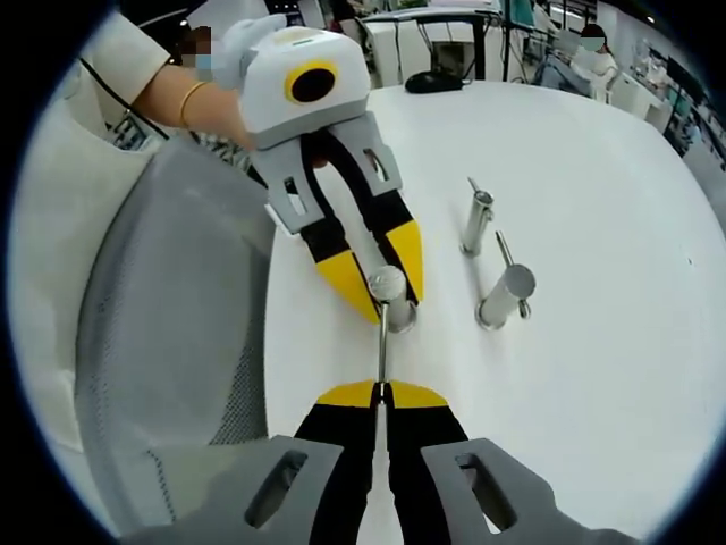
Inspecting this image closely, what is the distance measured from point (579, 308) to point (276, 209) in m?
0.236

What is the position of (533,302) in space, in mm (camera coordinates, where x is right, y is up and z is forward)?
(125, -20, 159)

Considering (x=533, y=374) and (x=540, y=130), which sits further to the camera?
(x=540, y=130)

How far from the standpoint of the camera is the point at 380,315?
0.408 feet

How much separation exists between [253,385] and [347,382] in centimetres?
13.3

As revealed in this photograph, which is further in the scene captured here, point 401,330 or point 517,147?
point 517,147

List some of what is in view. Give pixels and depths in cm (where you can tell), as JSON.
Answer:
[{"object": "thin cotter pin", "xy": [383, 346], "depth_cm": 12.9}, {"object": "grey mesh chair", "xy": [170, 341]}, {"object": "held metal pin", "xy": [391, 298], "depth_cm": 11.5}]

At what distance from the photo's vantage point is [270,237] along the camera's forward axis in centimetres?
25.8

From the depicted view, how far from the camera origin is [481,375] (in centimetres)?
14.7

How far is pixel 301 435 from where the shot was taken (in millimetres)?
60

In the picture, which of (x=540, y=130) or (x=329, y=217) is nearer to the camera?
(x=329, y=217)

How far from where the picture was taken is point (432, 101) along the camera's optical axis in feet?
1.031

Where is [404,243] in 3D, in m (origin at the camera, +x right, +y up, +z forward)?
(0.017, 0.019, 0.135)

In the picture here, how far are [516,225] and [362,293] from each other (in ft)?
0.524

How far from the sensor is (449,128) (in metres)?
0.269

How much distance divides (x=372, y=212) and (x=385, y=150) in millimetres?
44

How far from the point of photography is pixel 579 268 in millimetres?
159

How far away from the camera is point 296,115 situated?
105 millimetres
